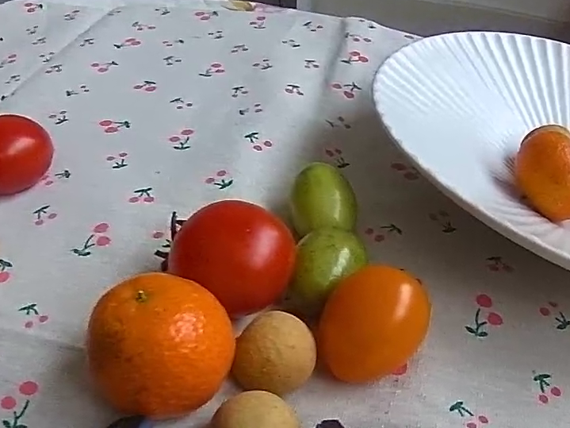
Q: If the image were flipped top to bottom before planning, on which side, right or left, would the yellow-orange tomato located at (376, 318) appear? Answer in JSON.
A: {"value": "right"}
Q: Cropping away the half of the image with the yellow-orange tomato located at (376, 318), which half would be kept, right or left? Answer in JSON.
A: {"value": "left"}
